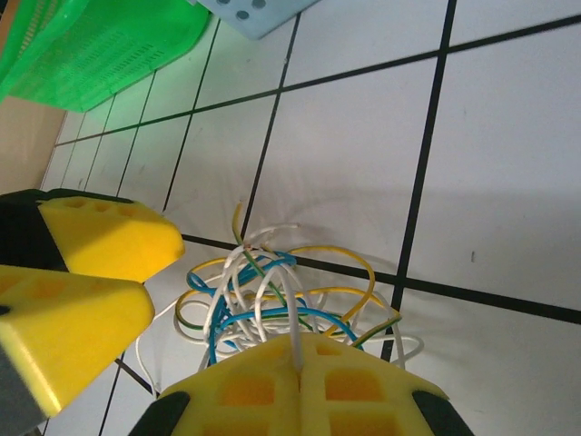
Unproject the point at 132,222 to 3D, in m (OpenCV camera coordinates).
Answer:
(-0.070, 0.000, 0.158)

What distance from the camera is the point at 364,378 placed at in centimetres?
7.0

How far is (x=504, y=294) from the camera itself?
11.5 cm

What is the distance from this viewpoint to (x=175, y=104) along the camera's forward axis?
1.027 feet

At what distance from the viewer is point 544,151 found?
11.8 centimetres

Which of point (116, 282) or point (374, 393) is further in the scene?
point (116, 282)

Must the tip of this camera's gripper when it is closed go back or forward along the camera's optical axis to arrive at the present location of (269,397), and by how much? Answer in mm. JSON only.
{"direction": "back", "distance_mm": 20}

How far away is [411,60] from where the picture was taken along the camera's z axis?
16.3 cm

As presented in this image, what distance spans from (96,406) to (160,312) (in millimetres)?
102

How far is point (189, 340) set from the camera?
0.199 meters

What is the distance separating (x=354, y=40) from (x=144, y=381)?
0.804 ft

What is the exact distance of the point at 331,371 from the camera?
0.234ft

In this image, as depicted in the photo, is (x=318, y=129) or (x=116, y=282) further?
(x=318, y=129)

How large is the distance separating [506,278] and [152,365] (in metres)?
0.213

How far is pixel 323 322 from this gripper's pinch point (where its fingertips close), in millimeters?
62

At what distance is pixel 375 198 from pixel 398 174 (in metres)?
0.014

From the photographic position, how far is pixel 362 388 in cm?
7.1

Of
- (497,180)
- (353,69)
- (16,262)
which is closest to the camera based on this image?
(497,180)

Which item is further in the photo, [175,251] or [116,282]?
[175,251]

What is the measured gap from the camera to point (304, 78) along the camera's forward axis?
20.9cm

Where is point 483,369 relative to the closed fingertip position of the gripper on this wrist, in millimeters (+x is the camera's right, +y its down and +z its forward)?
(60, 13, 21)

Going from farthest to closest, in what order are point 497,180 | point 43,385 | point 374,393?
point 497,180 > point 43,385 > point 374,393

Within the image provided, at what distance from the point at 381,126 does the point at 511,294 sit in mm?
89

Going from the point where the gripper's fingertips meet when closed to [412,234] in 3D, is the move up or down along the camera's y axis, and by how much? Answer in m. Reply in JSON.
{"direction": "up", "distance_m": 0.029}

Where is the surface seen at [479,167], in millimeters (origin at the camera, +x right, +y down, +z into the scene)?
(70, -20, 131)

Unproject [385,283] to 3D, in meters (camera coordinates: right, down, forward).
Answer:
(0.038, 0.025, 0.143)

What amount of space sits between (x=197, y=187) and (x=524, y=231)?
0.657ft
